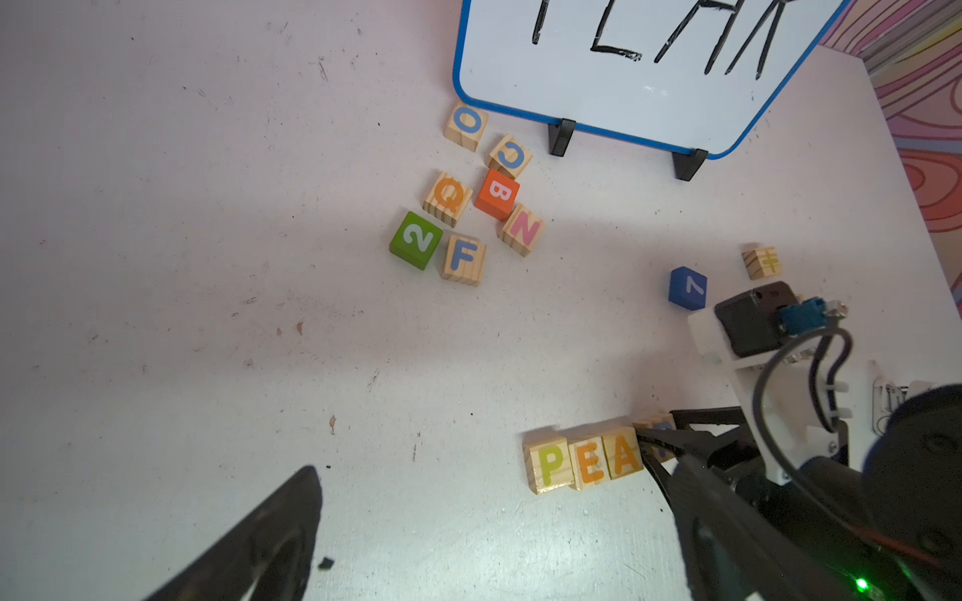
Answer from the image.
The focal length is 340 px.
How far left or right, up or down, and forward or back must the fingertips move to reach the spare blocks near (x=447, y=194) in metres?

0.028 to the left, then 0.034 up, then 0.209 forward

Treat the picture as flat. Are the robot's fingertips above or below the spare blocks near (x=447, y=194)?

below

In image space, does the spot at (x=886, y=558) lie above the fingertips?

no

